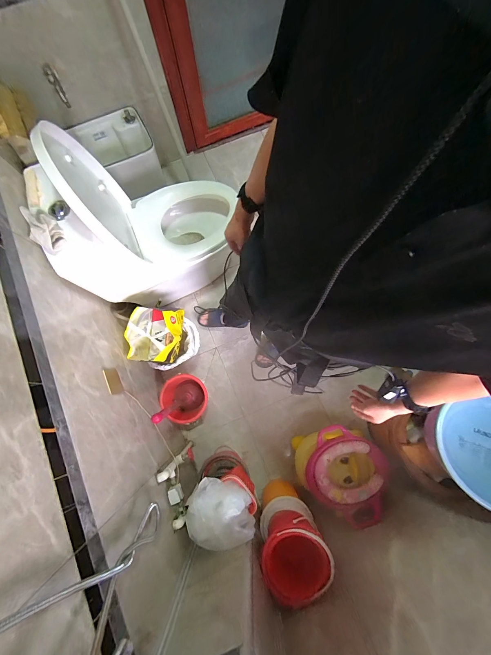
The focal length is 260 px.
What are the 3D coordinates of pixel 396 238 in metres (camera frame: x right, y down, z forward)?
(0.115, -0.067, 0.198)

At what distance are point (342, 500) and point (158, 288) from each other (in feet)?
3.973

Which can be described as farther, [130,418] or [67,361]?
[130,418]

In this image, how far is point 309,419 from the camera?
1419 mm

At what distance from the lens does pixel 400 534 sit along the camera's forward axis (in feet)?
2.999

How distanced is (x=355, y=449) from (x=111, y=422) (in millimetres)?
979

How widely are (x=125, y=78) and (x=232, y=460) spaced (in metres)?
1.774

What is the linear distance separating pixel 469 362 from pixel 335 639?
931 millimetres

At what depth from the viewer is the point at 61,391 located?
667 millimetres

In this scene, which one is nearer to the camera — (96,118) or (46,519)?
(46,519)

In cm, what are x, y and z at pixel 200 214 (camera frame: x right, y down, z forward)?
(-22.3, -56.1, 130.2)

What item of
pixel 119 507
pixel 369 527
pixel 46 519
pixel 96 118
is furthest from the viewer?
pixel 96 118

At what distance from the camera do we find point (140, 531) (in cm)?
66.0

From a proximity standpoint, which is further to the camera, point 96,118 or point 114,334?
point 96,118

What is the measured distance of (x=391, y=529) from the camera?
948mm

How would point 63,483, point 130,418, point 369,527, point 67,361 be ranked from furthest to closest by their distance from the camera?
point 369,527
point 130,418
point 67,361
point 63,483

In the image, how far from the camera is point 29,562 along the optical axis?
1.385ft

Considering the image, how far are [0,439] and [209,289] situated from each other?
3.756 feet

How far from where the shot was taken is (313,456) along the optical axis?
1132 mm

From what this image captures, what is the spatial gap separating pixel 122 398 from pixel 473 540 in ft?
3.878

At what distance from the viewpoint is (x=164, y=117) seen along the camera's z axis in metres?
1.406

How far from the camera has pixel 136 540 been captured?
25.08 inches

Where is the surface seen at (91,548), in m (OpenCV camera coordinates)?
(-0.329, 0.473, 0.552)
